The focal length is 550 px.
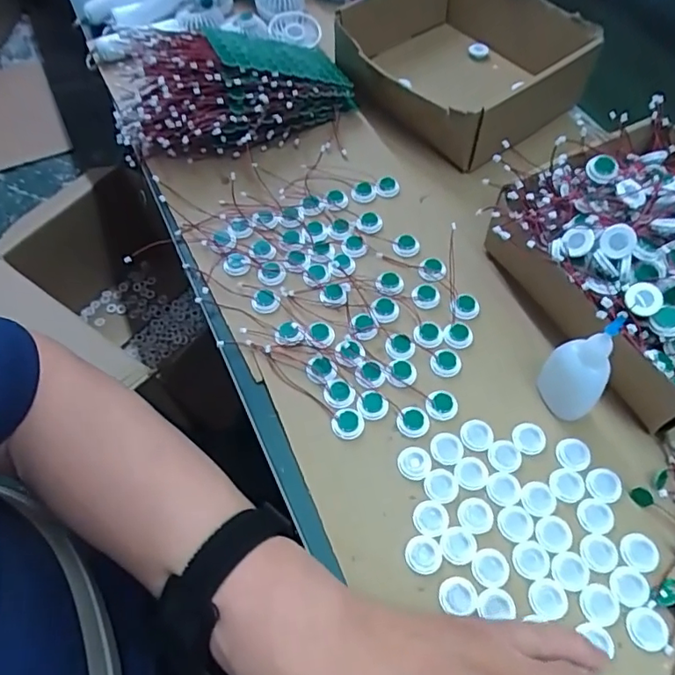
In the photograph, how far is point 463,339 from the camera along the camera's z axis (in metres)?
0.429

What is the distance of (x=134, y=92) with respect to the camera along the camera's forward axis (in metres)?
0.496

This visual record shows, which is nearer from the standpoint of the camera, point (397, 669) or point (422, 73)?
point (397, 669)

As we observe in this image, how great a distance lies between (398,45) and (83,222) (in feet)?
2.874

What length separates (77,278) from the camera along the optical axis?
1.351 m

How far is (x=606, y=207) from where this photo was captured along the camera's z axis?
39.8 centimetres

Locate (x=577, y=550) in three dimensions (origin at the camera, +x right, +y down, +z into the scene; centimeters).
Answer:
(15.4, 13.7, 35.2)

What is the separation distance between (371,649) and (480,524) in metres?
0.129

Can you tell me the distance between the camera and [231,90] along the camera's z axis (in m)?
0.498

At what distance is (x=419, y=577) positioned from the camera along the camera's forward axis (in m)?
0.346

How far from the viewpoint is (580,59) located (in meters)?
0.523

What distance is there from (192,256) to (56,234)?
0.955 meters

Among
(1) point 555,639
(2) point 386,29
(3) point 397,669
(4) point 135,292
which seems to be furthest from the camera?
(4) point 135,292

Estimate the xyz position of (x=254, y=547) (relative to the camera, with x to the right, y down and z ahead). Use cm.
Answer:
(-4.3, 10.9, 28.5)

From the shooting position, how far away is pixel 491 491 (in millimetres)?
372

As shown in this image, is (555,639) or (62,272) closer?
(555,639)

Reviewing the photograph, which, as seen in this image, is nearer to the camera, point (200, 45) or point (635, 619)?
point (635, 619)

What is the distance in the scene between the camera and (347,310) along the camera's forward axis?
442 millimetres

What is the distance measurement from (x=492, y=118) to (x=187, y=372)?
0.687 m

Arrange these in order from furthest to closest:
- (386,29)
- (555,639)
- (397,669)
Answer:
1. (386,29)
2. (555,639)
3. (397,669)

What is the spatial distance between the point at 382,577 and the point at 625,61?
981mm

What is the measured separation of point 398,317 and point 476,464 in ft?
0.421

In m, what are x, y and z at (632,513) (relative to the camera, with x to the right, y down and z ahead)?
(0.195, 0.117, 0.363)
